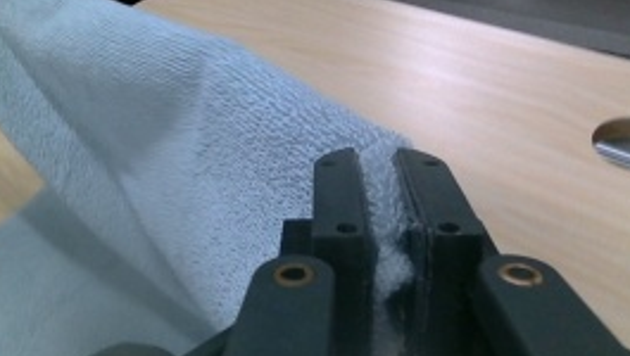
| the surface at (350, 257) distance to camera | 3 inches |
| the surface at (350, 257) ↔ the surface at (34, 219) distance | 14 inches |
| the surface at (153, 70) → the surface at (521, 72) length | 12 inches |
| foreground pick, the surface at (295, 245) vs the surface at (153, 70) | the surface at (295, 245) |
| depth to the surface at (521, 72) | 15 inches |
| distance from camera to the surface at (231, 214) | 6 inches |
